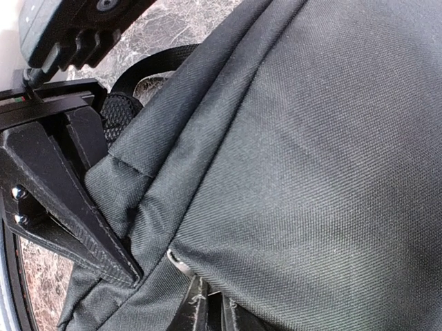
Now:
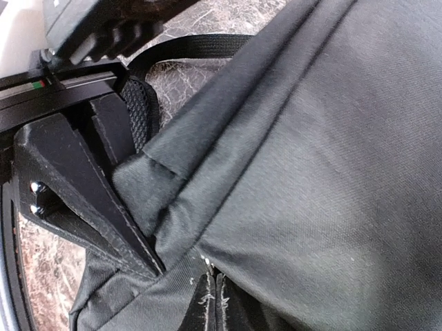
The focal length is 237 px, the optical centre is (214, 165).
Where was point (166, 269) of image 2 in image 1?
[144, 274]
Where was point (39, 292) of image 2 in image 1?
[43, 310]
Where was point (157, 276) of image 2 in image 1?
[134, 280]
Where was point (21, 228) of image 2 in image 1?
[23, 249]
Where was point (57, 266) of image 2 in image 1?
[58, 283]
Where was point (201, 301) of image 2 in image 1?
on the gripper
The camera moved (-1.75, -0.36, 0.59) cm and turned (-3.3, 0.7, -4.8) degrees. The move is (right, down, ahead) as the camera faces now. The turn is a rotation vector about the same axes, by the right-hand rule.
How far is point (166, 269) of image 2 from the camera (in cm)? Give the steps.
In image 1: (144, 274)
Lens distortion: too large to triangulate
Depth by eye: about 9.4 cm
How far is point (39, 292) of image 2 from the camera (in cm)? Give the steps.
In image 1: (43, 310)
Lens distortion: too large to triangulate
Depth by eye: about 19.6 cm
